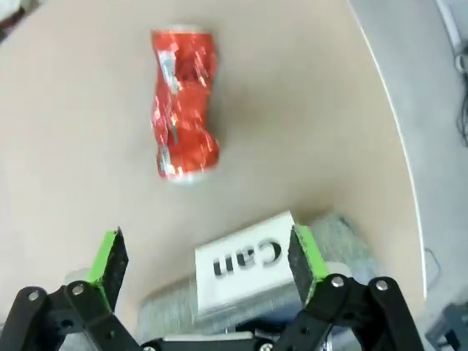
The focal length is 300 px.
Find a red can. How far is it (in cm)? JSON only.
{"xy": [182, 105], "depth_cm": 24.0}
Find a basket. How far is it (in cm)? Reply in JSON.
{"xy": [267, 263], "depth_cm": 27.0}
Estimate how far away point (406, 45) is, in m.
0.976
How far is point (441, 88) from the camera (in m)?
0.999
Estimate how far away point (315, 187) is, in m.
0.291
